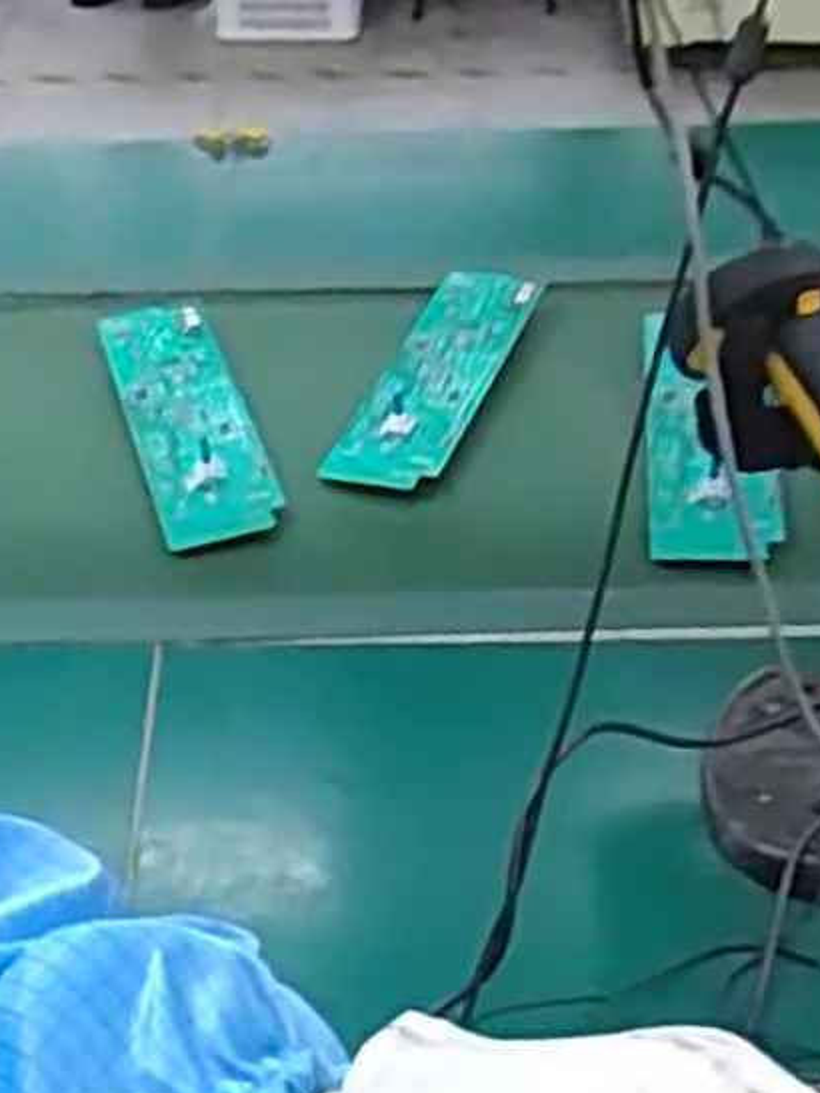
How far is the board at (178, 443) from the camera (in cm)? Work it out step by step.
Edges: (154, 307), (230, 540)
Physical size ≈ 17.5 cm
Apparent size = √((230 - 154)² + (540 - 307)²) = 245 px
Focal length ≈ 1560 px
Depth = focal length × physical size / apparent size = 1560 × 17.5 / 245 = 111.4 cm
